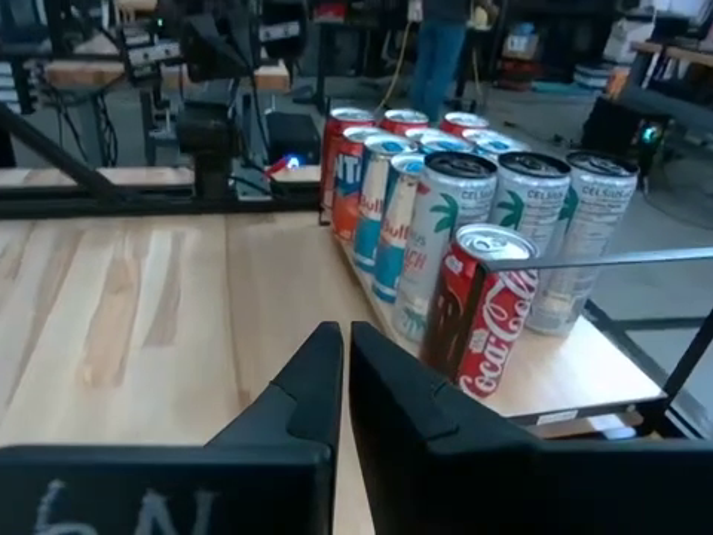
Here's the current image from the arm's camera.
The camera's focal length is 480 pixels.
whats closer to the camera the spot at pixel (156, 214) or the spot at pixel (432, 274) the spot at pixel (432, 274)
Could you check if the spot at pixel (6, 433) is closer to the camera than 20cm? Return a boolean. false
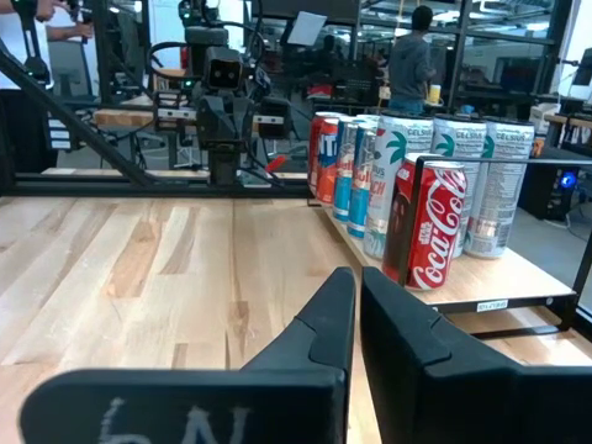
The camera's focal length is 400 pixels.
whats closer to the camera the spot at pixel (24, 244) or the spot at pixel (529, 43) the spot at pixel (24, 244)
Could you check if the spot at pixel (579, 232) is closer to the camera than 700cm? Return a boolean. true
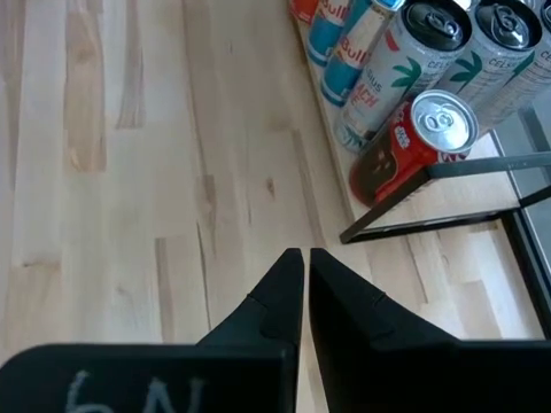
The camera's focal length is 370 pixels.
whats closer to the camera the spot at pixel (171, 288) or the spot at pixel (276, 308) the spot at pixel (276, 308)
Could you check if the spot at pixel (79, 82) is closer to the camera than 76cm? Return a boolean. true
